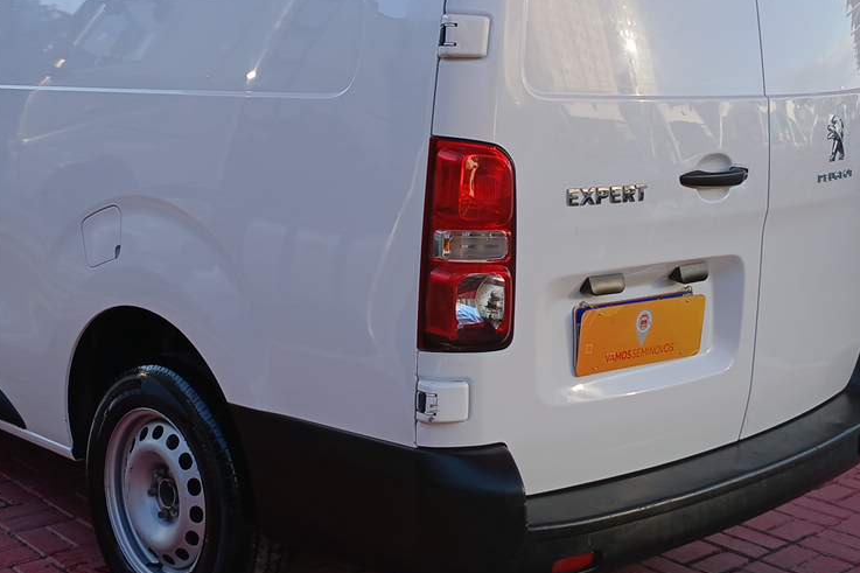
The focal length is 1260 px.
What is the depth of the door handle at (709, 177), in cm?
269.5
